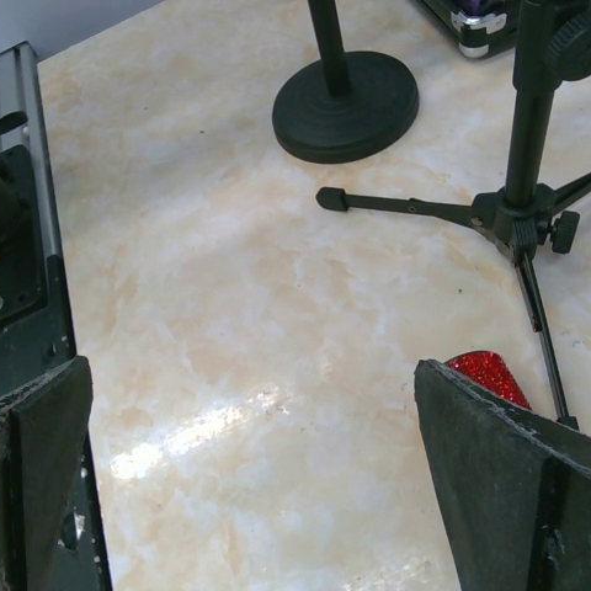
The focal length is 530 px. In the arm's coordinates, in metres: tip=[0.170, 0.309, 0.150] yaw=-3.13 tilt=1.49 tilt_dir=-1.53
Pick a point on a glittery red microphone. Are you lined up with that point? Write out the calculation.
Glittery red microphone: at (483, 366)
Spot straight below the gripper: (331, 503)
Error right in the picture ≈ 0.078 m
Error up in the picture ≈ 0.044 m
Picture right, in the arm's axes = (cos(yaw), sin(yaw)) = (cos(-3.13), sin(-3.13)) = (-1.000, -0.012)
Picture up, in the arm's axes = (-sin(yaw), cos(yaw)) = (0.012, -1.000)
Move = error right · picture right + error up · picture up = 0.078 · (-1.000, -0.012) + 0.044 · (0.012, -1.000) = (-0.077, -0.045) m
Goal = tip + move = (0.170, 0.309) + (-0.077, -0.045) = (0.093, 0.264) m
Length of the move = √((-0.077)² + (-0.045)²) = 0.089 m
Lined up (within 0.02 m)? 0.089 ≥ 0.02, so no
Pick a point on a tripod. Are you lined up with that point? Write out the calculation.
Tripod: at (569, 36)
Spot straight below the gripper: (331, 503)
Error right in the picture ≈ 0.110 m
Error up in the picture ≈ 0.099 m
Picture right, in the arm's axes = (cos(yaw), sin(yaw)) = (cos(-3.13), sin(-3.13)) = (-1.000, -0.012)
Picture up, in the arm's axes = (-sin(yaw), cos(yaw)) = (0.012, -1.000)
Move = error right · picture right + error up · picture up = 0.110 · (-1.000, -0.012) + 0.099 · (0.012, -1.000) = (-0.109, -0.100) m
Goal = tip + move = (0.170, 0.309) + (-0.109, -0.100) = (0.061, 0.209) m
Length of the move = √((-0.109)² + (-0.100)²) = 0.148 m
Lined up (within 0.02 m)? 0.148 ≥ 0.02, so no
